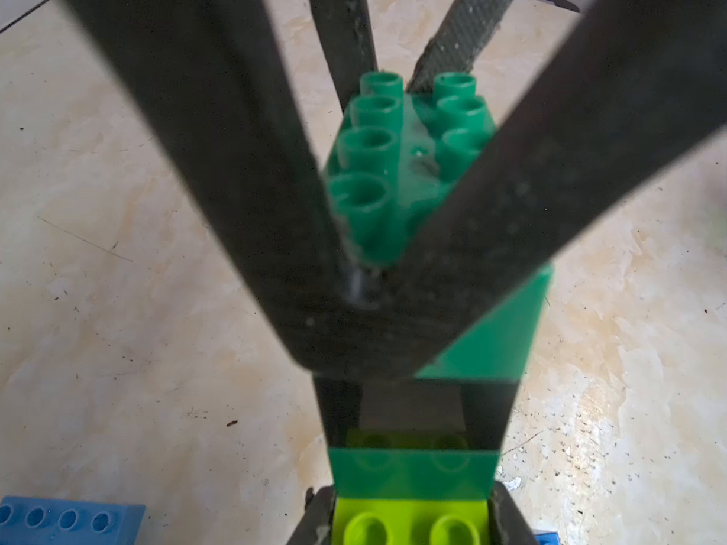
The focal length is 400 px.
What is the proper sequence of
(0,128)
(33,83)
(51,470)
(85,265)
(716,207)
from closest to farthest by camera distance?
(51,470) < (85,265) < (716,207) < (0,128) < (33,83)

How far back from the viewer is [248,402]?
25.5 cm

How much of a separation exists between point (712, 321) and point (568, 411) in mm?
142

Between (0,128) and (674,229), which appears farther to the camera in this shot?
(0,128)

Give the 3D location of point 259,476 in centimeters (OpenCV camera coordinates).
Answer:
(-5.9, 11.1, 23.5)

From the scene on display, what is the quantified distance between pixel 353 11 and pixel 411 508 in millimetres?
97

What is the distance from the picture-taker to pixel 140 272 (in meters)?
0.301

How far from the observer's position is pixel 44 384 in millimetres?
264

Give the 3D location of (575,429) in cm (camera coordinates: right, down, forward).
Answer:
(13.8, 9.5, 24.1)

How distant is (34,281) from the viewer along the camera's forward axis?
298mm

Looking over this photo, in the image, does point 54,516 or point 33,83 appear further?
point 33,83

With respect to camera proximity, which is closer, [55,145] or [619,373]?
[619,373]

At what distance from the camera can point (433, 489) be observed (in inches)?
2.98

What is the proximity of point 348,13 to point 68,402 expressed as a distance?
10.85 inches

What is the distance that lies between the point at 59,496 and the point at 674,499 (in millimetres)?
358

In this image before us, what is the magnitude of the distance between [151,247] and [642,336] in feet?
1.203

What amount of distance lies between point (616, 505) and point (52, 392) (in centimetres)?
34.8

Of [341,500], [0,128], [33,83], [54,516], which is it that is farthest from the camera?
[33,83]

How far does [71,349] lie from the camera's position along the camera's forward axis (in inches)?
10.80

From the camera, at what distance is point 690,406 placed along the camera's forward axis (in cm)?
24.5

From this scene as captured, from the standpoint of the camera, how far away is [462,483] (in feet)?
0.243

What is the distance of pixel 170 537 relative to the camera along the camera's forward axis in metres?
0.223

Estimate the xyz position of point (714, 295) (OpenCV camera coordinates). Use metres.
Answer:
(0.277, 0.017, 0.284)
